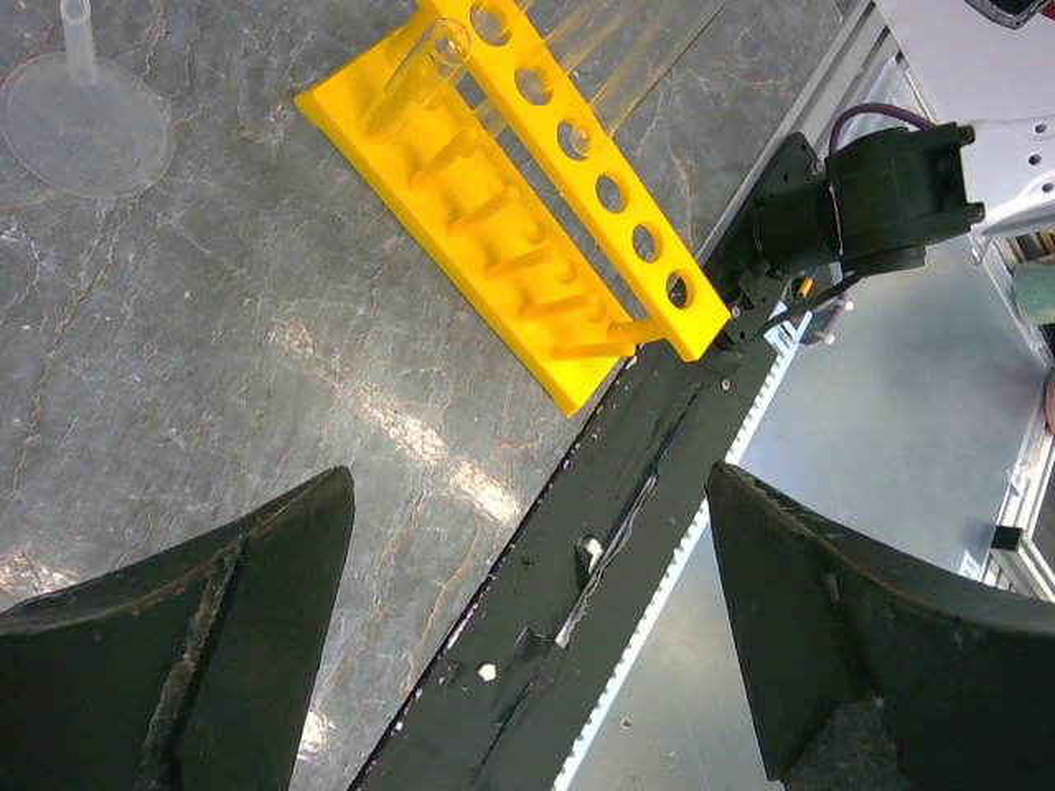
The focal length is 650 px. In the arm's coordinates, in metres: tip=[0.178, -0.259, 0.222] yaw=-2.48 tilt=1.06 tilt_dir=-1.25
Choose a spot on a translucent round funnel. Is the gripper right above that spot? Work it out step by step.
Translucent round funnel: pixel (89, 131)
Going straight down, the gripper lands at: (323, 464)
Error right in the picture ≈ -0.106 m
Error up in the picture ≈ 0.150 m
Picture right, in the arm's axes = (cos(yaw), sin(yaw)) = (cos(-2.48), sin(-2.48)) = (-0.789, -0.614)
Picture up, in the arm's axes = (-sin(yaw), cos(yaw)) = (0.614, -0.789)
Move = error right * picture right + error up * picture up = -0.106 * (-0.789, -0.614) + 0.150 * (0.614, -0.789) = (0.176, -0.053) m
Goal = tip + move = (0.178, -0.259) + (0.176, -0.053) = (0.354, -0.312) m
Distance to move = sqrt(0.176^2 + (-0.053)^2) = 0.184 m
Lined up (within 0.02 m)? 0.184 >= 0.02, so no
